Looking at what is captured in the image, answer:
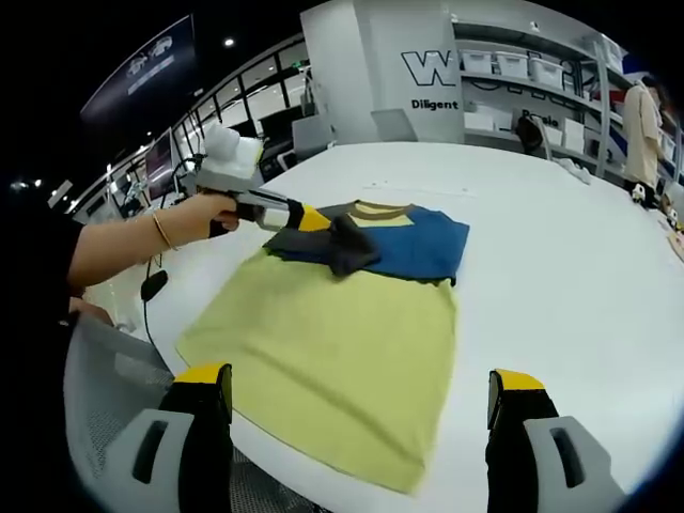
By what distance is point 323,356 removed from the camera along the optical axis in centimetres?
22.3

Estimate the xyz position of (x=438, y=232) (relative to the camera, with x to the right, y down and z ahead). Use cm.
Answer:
(13.5, -5.8, 34.4)

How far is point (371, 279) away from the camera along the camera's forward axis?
0.30 metres

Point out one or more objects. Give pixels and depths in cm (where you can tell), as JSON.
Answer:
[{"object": "white table", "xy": [556, 278]}, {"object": "grey sleeve", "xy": [344, 248], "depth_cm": 32.6}, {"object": "grey mesh chair", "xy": [102, 395]}, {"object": "brown collar", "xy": [376, 210], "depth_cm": 43.9}, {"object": "blue shoulder", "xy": [422, 244], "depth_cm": 33.1}]

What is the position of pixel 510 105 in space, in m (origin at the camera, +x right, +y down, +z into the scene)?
(1.665, -1.750, 1.494)

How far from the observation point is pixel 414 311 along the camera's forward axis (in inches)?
9.75

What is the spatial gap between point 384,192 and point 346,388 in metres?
0.44

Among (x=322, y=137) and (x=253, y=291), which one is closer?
(x=253, y=291)

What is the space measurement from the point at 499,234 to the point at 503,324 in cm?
18.5

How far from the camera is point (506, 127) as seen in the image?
1.51 meters

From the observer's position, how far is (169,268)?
0.46 metres

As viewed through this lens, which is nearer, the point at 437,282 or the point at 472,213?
the point at 437,282

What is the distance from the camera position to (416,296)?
0.863ft

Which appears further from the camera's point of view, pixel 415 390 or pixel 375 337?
pixel 375 337

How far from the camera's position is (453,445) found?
5.22 inches

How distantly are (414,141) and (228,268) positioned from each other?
2069 mm

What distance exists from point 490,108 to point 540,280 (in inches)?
85.75

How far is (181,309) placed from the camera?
1.060 ft
